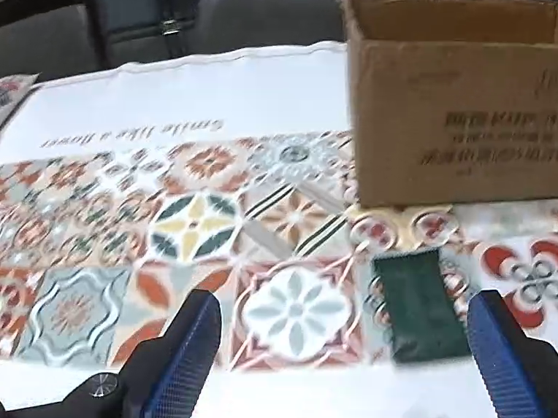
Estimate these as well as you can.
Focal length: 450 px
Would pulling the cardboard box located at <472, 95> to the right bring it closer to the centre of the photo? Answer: No
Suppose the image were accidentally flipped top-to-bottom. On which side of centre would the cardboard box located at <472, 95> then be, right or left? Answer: Right
